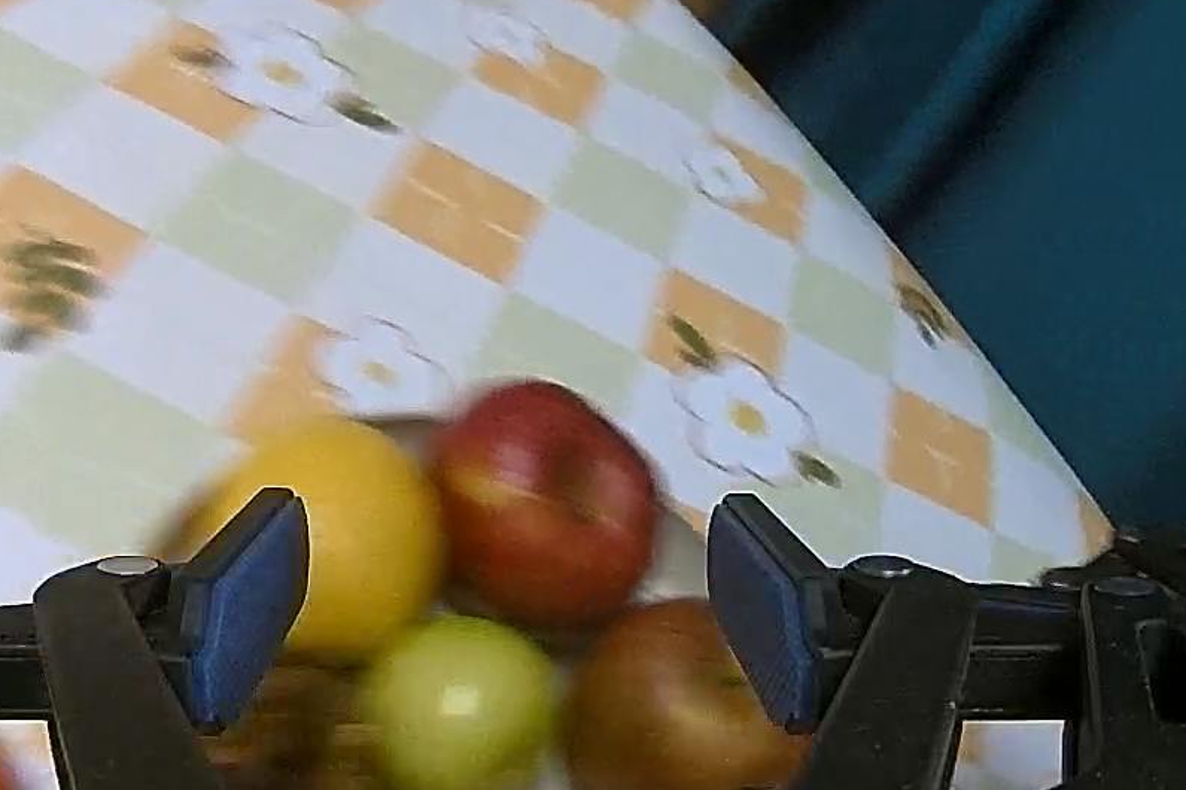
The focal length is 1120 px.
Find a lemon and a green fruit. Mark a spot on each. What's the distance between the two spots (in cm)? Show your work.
Lemon: at (364, 491), depth ~ 24.4 cm
Green fruit: at (464, 699), depth ~ 22.6 cm
Offset across the image ~ 4.8 cm
Depth offset = 24.4 - 22.6 = 1.8 cm
Straight-line distance = sqrt(offset across the image**2 + depth offset**2) = sqrt(4.8**2 + 1.8**2) = 5.1 cm
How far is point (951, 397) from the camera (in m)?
0.45
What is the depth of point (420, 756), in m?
0.22
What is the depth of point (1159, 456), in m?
0.45
